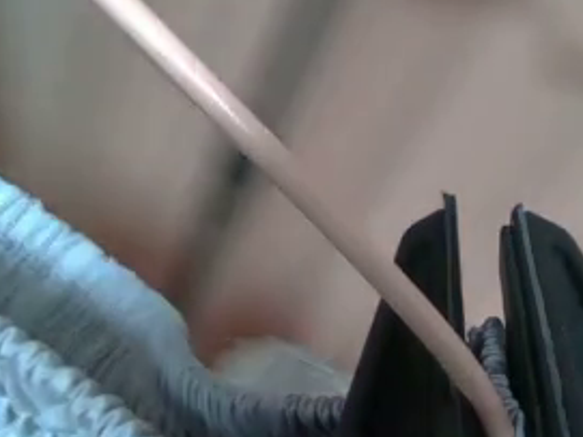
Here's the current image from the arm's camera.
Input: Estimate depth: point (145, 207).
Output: 81.3 cm.
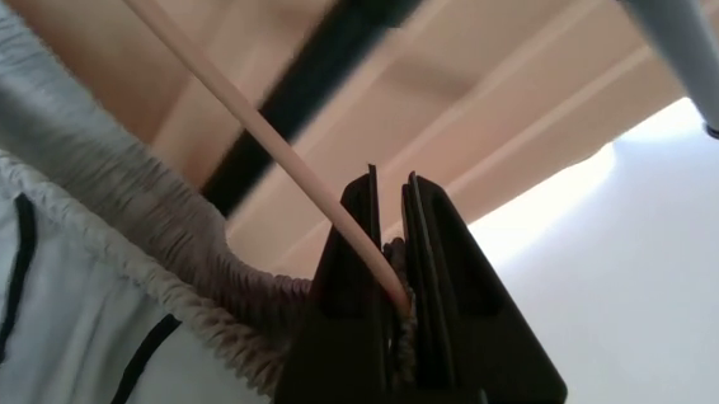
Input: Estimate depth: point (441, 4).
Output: 42.9 cm.
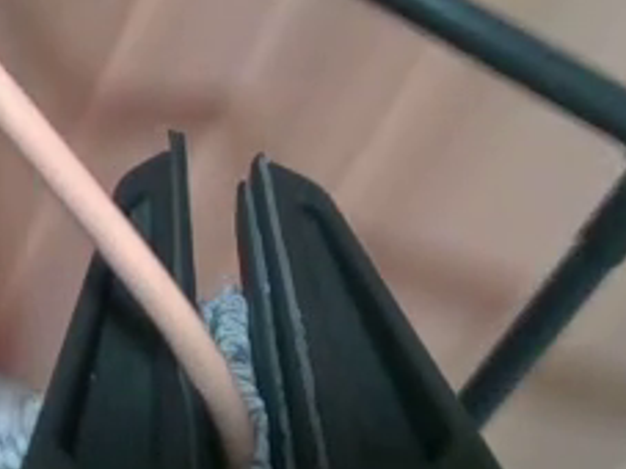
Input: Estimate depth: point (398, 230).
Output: 61.7 cm.
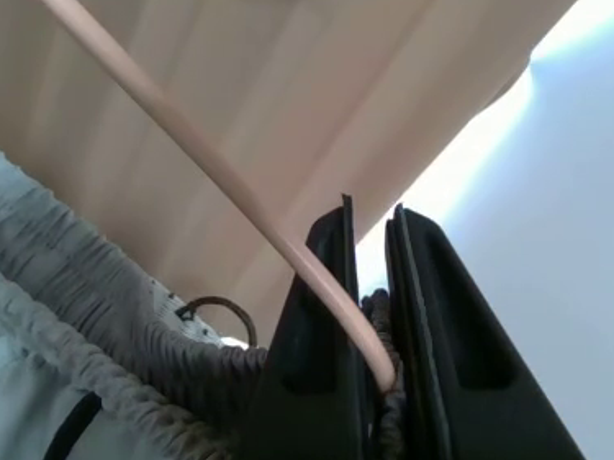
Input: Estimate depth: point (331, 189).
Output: 100.7 cm.
